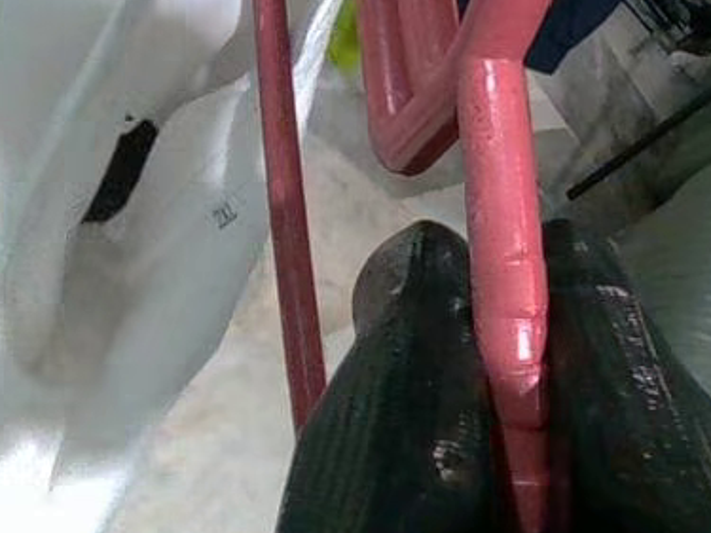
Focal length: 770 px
viewer distance to the surface at <571, 243>:
8 centimeters
viewer distance to the surface at <524, 471>:
7 centimeters
viewer distance to the surface at <492, 84>:
7 centimeters
viewer distance to the surface at <378, 133>:
11 centimeters
viewer distance to the surface at <366, 207>:
105 centimeters
